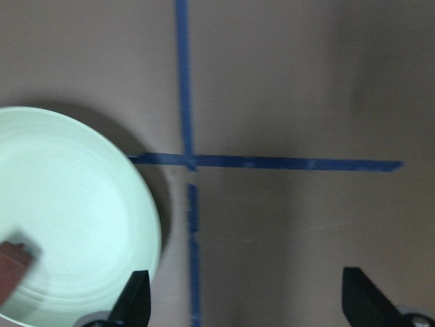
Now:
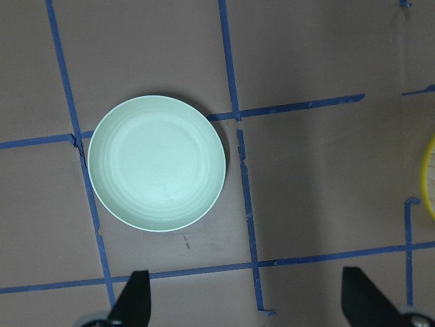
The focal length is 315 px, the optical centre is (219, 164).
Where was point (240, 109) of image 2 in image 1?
[196, 152]
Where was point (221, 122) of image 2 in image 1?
[162, 167]
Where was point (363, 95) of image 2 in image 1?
[399, 162]
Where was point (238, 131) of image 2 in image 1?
[189, 186]
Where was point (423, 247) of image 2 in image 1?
out of view
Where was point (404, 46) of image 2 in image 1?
out of view
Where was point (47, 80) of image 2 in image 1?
out of view
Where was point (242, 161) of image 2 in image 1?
[192, 234]
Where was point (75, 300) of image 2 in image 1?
out of view
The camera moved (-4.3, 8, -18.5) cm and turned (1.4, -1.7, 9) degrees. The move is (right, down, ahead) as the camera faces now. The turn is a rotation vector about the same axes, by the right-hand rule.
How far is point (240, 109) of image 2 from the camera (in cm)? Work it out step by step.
In image 1: (196, 152)
Lens distortion: small
With the camera's turn undone = (196, 152) rotated by (-1.4, 1.7, -9) degrees = (204, 163)
Disparity in y = 163 − 109 = 54 px
Pixels from centre = 163 − 164 = -1 px
Depth = (focal length × move down − pixels from centre × move ahead) ÷ disparity = (315 × 8 − (-1) × (-18.5)) ÷ 54 = (2520 − 18.5) ÷ 54 = 2501.5 ÷ 54 = 46.3 cm
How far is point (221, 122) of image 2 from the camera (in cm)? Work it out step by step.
In image 1: (162, 167)
Lens distortion: small
With the camera's turn undone = (162, 167) rotated by (-1.4, 1.7, -9) degrees = (173, 183)
Disparity in y = 183 − 122 = 61 px
Pixels from centre = 183 − 164 = 19 px
Depth = (focal length × move down − pixels from centre × move ahead) ÷ disparity = (315 × 8 − 19 × (-18.5)) ÷ 61 = (2520 − (-351.5)) ÷ 61 = 2871.5 ÷ 61 = 47.1 cm
